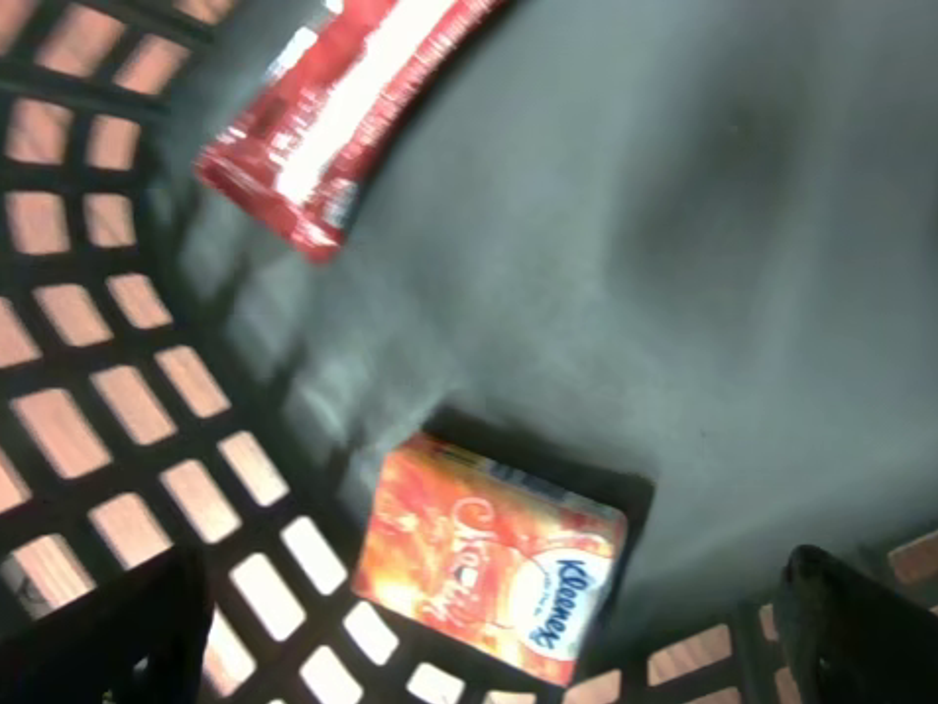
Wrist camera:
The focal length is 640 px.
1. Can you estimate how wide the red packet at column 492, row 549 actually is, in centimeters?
roughly 7.1 centimeters
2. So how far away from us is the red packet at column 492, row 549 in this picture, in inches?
roughly 7.2 inches
